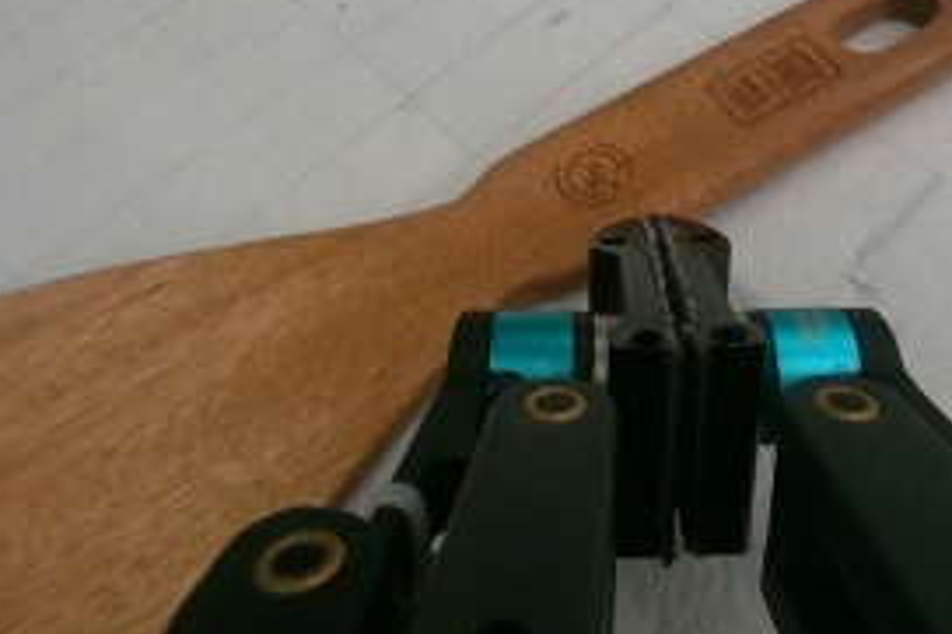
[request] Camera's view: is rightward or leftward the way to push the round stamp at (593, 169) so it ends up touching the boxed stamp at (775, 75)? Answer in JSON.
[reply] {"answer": "rightward"}
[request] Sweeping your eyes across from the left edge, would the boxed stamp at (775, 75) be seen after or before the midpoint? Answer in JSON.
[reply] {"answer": "after"}
